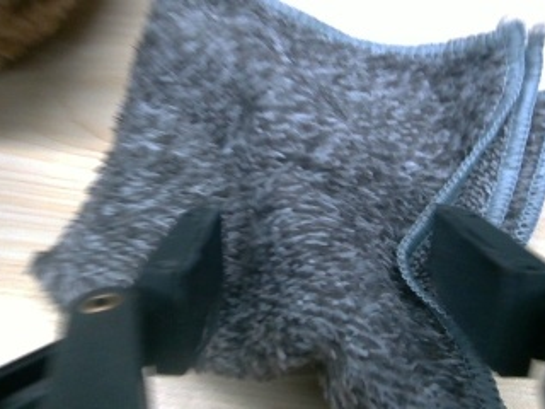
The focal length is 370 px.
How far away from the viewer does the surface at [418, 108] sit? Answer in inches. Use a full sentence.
The surface at [418, 108] has a depth from the camera of 5.2 in.
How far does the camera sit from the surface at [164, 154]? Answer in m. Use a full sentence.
From the lens, the surface at [164, 154] is about 0.127 m away.
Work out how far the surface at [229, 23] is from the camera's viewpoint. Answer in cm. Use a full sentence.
The distance from the camera to the surface at [229, 23] is 15.1 cm.
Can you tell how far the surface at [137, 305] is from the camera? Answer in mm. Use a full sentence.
The z-distance from the camera to the surface at [137, 305] is 64 mm.
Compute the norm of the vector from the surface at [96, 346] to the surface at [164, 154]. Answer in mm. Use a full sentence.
The 3D distance between the surface at [96, 346] and the surface at [164, 154] comes to 82 mm.
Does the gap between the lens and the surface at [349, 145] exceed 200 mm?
No
